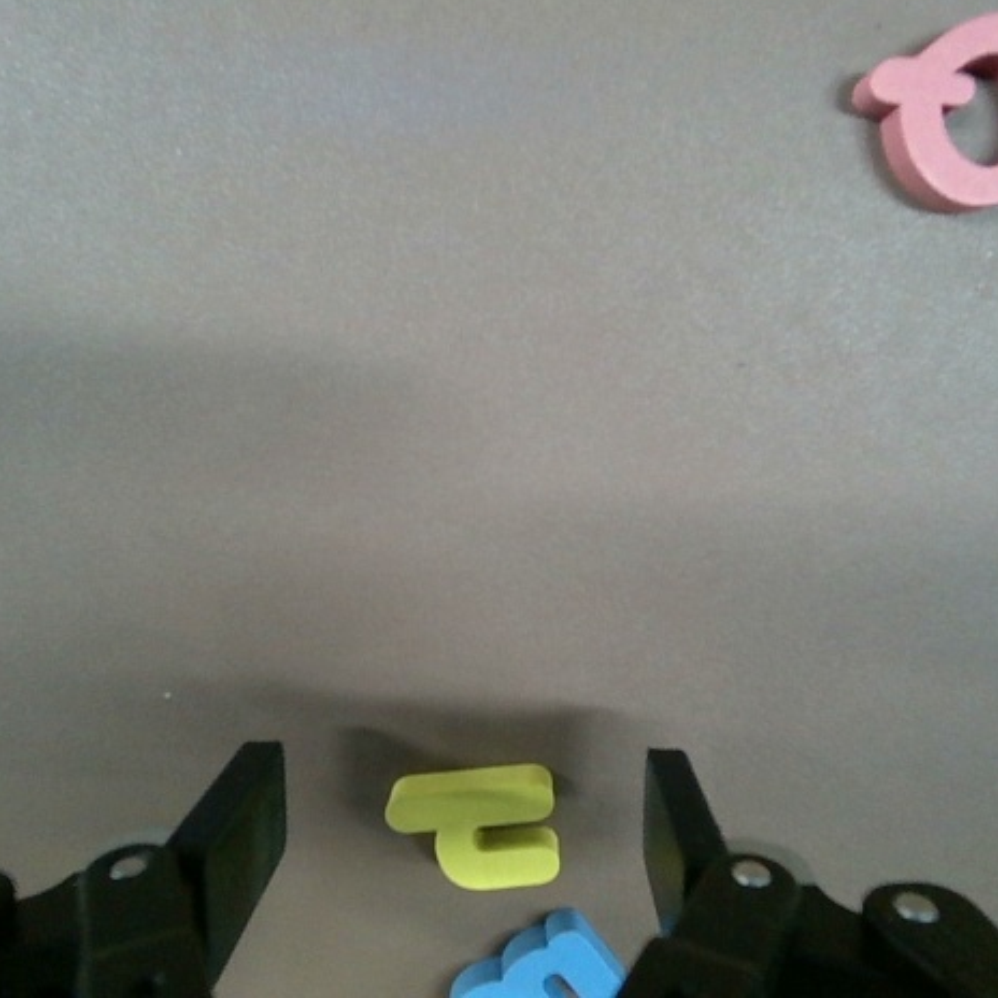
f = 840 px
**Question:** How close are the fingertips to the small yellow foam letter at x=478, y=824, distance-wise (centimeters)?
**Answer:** 0.5 centimetres.

